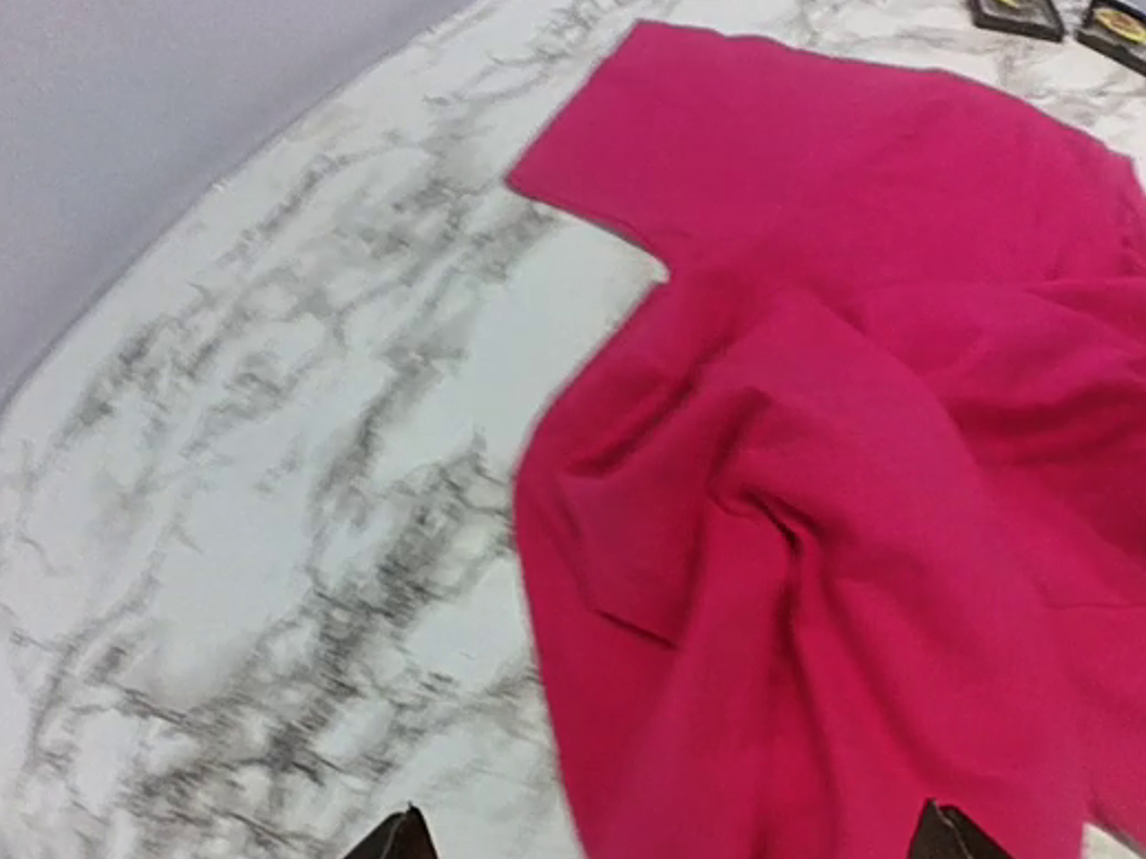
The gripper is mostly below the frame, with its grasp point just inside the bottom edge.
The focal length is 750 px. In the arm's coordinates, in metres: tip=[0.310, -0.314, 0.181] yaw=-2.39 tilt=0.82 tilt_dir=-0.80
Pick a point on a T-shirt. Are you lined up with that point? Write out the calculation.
T-shirt: pixel (871, 539)
Going straight down, the gripper lands at: (686, 797)
Gap right in the image: about 0.060 m
Gap up in the image: about 0.081 m
Image right, in the arm's axes = (cos(yaw), sin(yaw)) = (cos(-2.39), sin(-2.39)) = (-0.731, -0.683)
Image up, in the arm's axes = (-sin(yaw), cos(yaw)) = (0.683, -0.731)
Move = gap right * image right + gap up * image up = 0.060 * (-0.731, -0.683) + 0.081 * (0.683, -0.731) = (0.011, -0.100) m
Target = tip + move = (0.310, -0.314) + (0.011, -0.100) = (0.321, -0.414) m
Length of the move = sqrt(0.011^2 + (-0.100)^2) = 0.101 m
Lined up (within 0.02 m)? 0.101 >= 0.02, so no
